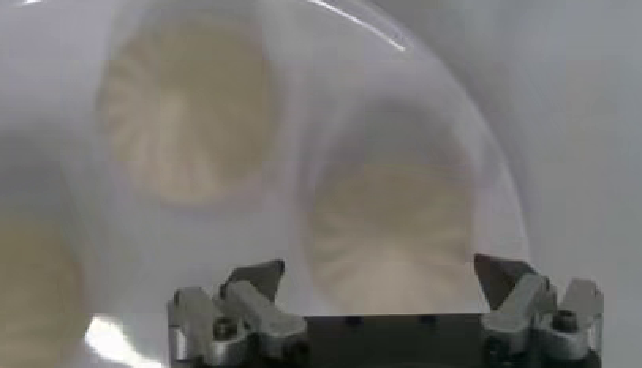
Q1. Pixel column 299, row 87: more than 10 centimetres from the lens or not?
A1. yes

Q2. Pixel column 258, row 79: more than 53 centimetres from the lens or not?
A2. no

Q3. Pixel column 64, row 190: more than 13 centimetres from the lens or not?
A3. yes

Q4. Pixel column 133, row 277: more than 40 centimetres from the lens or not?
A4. no

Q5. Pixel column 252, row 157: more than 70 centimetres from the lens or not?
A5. no

